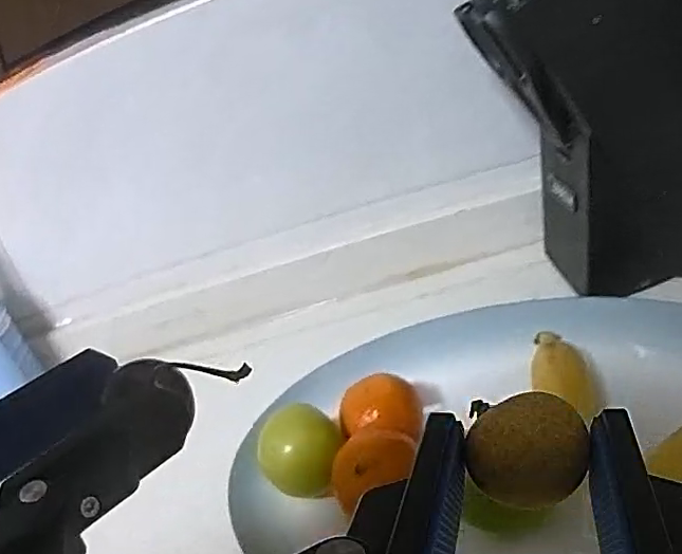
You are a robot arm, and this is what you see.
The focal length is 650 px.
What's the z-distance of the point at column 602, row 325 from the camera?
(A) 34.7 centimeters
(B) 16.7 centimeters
(A) 34.7 centimeters
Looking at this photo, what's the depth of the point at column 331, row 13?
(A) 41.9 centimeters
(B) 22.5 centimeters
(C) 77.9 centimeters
(A) 41.9 centimeters
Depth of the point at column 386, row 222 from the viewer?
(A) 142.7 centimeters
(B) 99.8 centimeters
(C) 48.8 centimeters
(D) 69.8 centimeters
(C) 48.8 centimeters
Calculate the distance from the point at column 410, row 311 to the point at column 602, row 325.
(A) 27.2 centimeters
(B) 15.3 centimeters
(B) 15.3 centimeters
